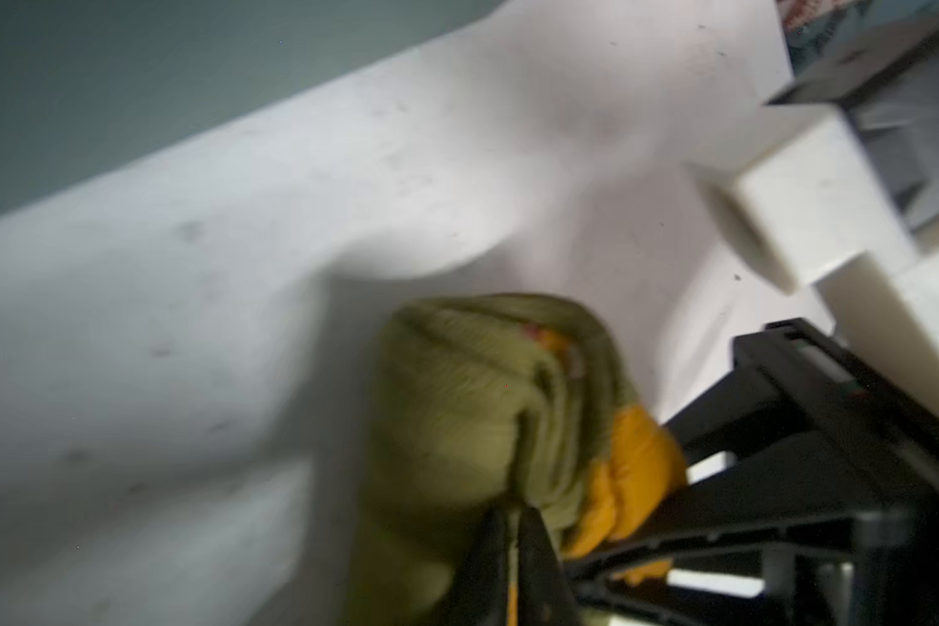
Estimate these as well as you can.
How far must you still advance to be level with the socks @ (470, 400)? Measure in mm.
Roughly 6mm
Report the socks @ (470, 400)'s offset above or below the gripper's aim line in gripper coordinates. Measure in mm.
Up: 30mm
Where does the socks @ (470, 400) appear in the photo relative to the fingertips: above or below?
Above
